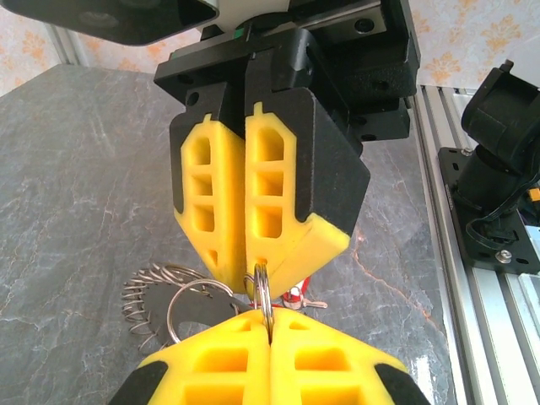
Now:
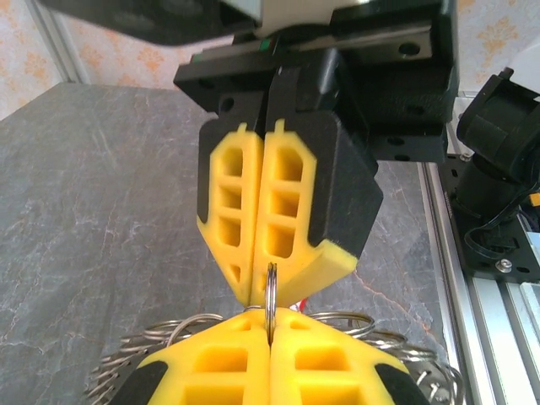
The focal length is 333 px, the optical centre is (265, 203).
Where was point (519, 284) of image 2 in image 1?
[518, 275]
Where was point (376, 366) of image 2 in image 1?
on the gripper
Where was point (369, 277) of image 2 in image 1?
[370, 264]
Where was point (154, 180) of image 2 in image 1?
[155, 163]
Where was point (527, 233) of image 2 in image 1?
[526, 226]
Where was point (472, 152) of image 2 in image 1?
[473, 146]
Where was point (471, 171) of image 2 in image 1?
[473, 164]
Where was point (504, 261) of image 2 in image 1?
[504, 252]
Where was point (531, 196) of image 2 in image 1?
[531, 191]
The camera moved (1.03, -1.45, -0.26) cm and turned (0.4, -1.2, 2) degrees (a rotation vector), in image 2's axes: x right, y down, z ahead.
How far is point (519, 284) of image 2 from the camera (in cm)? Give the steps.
Same point in image 1: (518, 275)
Lens distortion: small
With the camera's turn undone = (518, 275) rotated by (-0.4, 1.2, -2) degrees = (532, 269)
Parallax in y = 269 - 284 = -15 px
Pixels from centre = 269 - 203 = 66 px
Depth = (focal length * move down - pixels from centre * move ahead) / parallax = (333 * (-1.45) - 66 * (-0.26)) / (-15) = (-482.85 - (-17.16)) / (-15) = -465.69 / (-15) = 31.0 cm
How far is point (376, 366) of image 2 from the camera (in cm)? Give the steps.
Same point in image 1: it moves with the camera, so can't triangulate
Depth by eye ~ 6.2 cm
